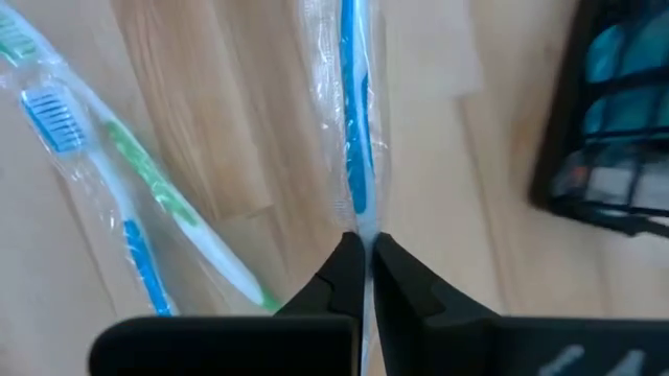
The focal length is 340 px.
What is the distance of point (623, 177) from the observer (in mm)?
155

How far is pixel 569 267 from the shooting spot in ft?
0.68

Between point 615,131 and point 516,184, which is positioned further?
point 516,184

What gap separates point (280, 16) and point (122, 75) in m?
0.08

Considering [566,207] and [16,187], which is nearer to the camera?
[16,187]

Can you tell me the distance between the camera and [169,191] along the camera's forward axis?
158 millimetres

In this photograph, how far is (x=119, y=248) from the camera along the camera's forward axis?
0.16 metres

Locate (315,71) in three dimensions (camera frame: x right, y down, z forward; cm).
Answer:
(-1.0, -6.0, 17.2)

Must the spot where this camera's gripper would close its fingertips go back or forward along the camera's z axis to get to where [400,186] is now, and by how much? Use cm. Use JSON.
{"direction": "forward", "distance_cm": 7.5}

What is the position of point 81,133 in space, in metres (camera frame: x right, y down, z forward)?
(-0.108, -0.024, 0.143)

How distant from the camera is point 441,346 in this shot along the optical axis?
4.9 cm

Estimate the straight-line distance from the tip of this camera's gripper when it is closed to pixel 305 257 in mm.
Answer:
75

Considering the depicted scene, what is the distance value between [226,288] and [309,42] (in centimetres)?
13.1

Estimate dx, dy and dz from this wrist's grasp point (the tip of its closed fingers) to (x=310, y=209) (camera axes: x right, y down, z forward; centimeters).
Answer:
(-2.3, -0.8, 6.7)

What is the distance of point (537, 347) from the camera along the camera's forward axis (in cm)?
3.5

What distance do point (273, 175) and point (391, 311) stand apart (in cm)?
11.1

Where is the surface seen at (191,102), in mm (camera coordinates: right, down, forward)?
(-69, -41, 163)

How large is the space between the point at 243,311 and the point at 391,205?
0.313ft

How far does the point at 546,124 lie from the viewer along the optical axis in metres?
0.20

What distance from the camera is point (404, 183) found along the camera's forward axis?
185 mm

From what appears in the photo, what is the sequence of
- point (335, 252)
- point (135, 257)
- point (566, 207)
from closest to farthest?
point (335, 252)
point (135, 257)
point (566, 207)

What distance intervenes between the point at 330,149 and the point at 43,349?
166 mm

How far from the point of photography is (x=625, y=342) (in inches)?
1.37

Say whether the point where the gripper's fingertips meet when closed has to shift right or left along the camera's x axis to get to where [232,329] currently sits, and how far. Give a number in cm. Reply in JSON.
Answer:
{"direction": "left", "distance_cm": 2.1}

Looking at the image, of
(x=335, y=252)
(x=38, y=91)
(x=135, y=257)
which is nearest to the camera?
(x=335, y=252)

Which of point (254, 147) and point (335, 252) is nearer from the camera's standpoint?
point (335, 252)

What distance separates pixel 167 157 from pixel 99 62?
5.2 cm
